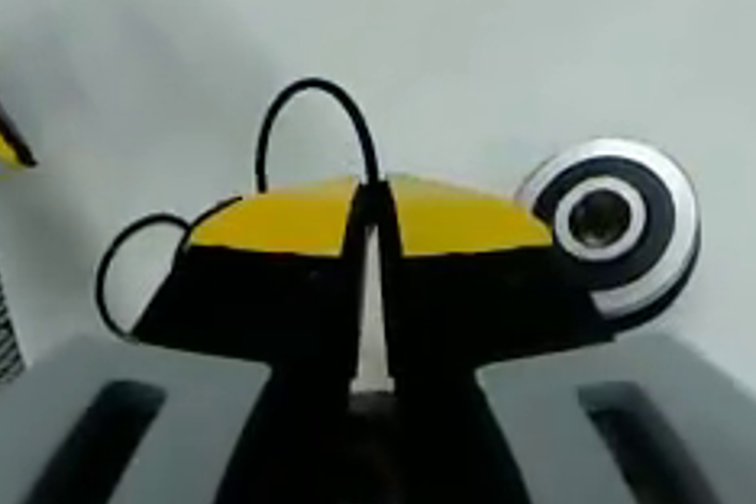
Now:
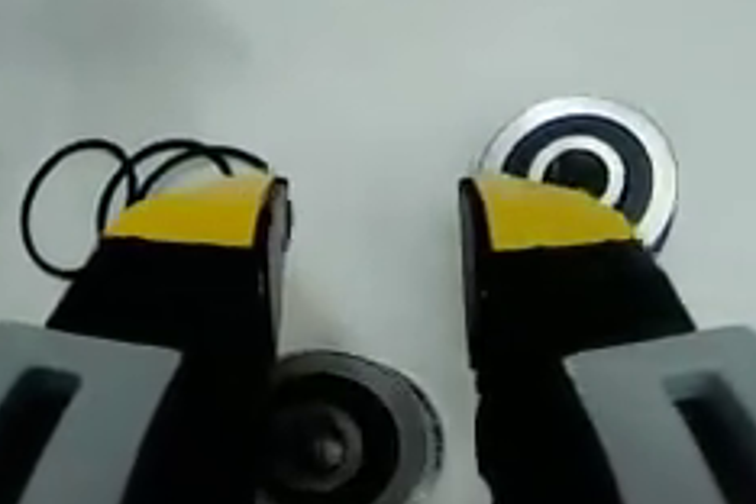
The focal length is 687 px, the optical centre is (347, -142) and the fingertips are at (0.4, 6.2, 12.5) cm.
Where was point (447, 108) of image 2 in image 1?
[485, 155]
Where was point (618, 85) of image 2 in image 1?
[640, 124]
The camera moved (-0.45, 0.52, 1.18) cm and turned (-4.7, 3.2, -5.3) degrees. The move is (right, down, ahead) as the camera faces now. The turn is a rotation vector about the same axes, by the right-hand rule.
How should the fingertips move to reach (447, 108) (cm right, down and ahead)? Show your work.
Match in image 1: (485, 155)
Lens distortion: too large to triangulate
Depth by eye ~ 16.2 cm
Right of the camera ~ 2.5 cm
Down from the camera ~ 6.2 cm
From the fingertips = (right, down, depth) - fingertips = (2.5, 6.2, 16.2) - (0.4, 6.2, 12.5) = (2.1, 0.0, 3.7) cm
Would closing now pinch that exact spot? no
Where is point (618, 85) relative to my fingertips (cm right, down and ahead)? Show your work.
Match in image 1: (640, 124)
Lens distortion: too large to triangulate
Depth by eye ~ 15.1 cm
Right of the camera ~ 6.6 cm
Down from the camera ~ 5.5 cm
From the fingertips = (right, down, depth) - fingertips = (6.6, 5.5, 15.1) - (0.4, 6.2, 12.5) = (6.2, -0.7, 2.6) cm
Would closing now pinch that exact spot? no
